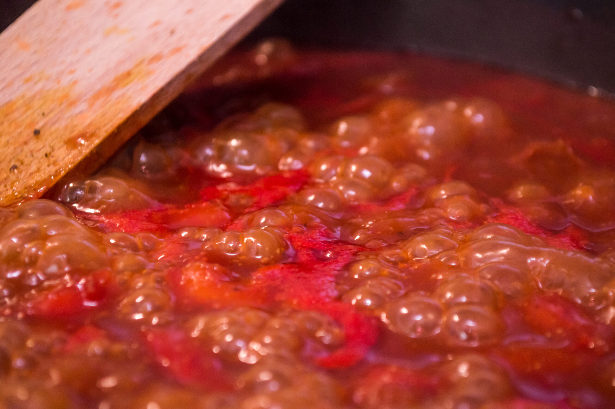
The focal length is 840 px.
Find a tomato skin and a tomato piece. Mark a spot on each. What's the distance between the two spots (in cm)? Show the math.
Tomato skin: pixel (165, 218), depth ≈ 16.0 cm
Tomato piece: pixel (257, 191), depth ≈ 16.9 cm
Difference in the image plane ≈ 1.8 cm
Depth difference = 16.9 − 16.0 = 0.9 cm
Straight-line distance = √(difference in the image plane² + depth difference²) = √(1.8² + 0.9²) = 2.0 cm
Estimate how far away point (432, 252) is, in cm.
15.0
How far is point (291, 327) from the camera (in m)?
0.135
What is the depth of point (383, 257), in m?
0.150
